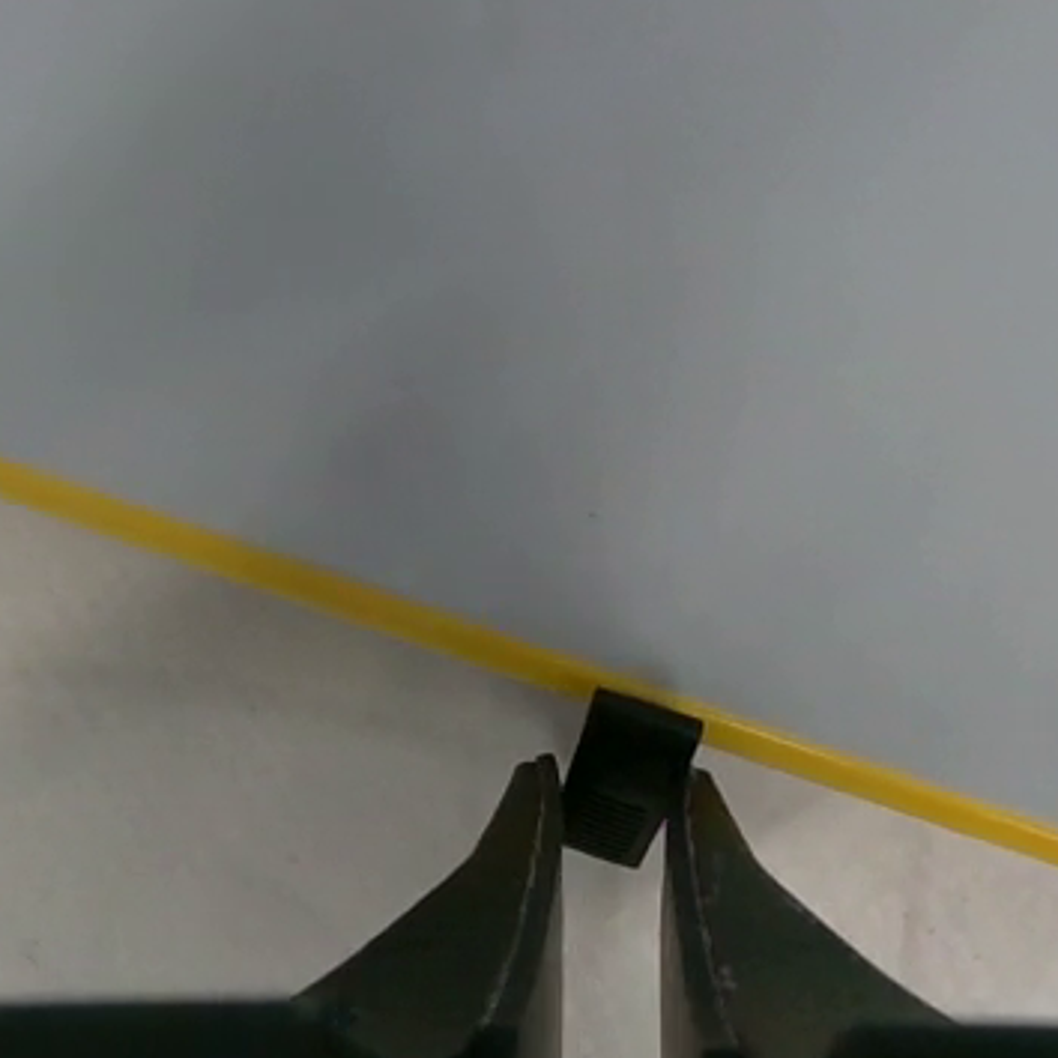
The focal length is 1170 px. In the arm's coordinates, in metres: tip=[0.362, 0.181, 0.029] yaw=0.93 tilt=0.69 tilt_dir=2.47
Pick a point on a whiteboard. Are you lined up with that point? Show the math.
Whiteboard: at (999, 363)
Spot straight below the gripper: (617, 801)
Error right in the image ~ 0.053 m
Error up in the image ~ 0.056 m
Image right, in the arm's axes = (cos(yaw), sin(yaw)) = (cos(0.93), sin(0.93)) = (0.598, 0.802)
Image up, in the arm's axes = (-sin(yaw), cos(yaw)) = (-0.802, 0.598)
Move = error right * image right + error up * image up = 0.053 * (0.598, 0.802) + 0.056 * (-0.802, 0.598) = (-0.013, 0.076) m
New position = tip + move = (0.362, 0.181) + (-0.013, 0.076) = (0.349, 0.257) m
Length of the move = sqrt((-0.013)**2 + 0.076**2) = 0.077 m
Lined up (within 0.02 m)? 0.077 >= 0.02, so no
